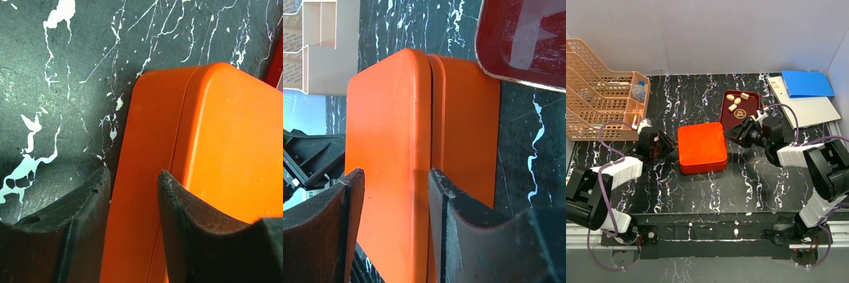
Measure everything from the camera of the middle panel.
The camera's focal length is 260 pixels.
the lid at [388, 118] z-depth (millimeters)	197
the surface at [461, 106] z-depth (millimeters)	178
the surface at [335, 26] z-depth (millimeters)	449
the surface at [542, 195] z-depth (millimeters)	169
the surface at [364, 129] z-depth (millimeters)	245
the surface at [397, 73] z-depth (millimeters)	183
